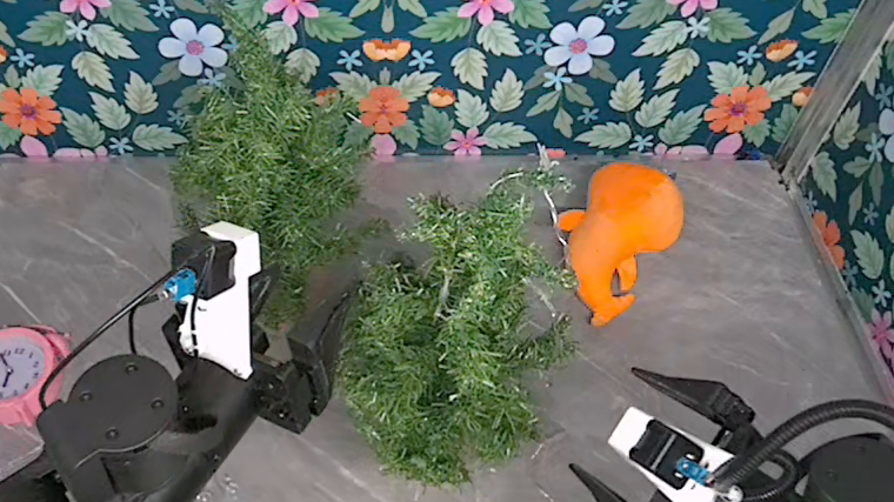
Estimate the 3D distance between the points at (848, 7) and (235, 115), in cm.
79.4
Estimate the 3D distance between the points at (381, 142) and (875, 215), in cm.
64.8
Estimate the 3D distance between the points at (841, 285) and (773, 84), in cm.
28.6
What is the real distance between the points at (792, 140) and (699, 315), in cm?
33.3
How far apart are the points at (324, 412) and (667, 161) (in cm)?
86.0
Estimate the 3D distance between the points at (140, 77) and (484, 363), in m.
0.685
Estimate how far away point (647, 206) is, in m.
1.067
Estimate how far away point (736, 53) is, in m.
1.131
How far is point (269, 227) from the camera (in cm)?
83.1
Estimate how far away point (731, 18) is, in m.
1.092
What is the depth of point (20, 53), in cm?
112.4
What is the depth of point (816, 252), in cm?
119.0
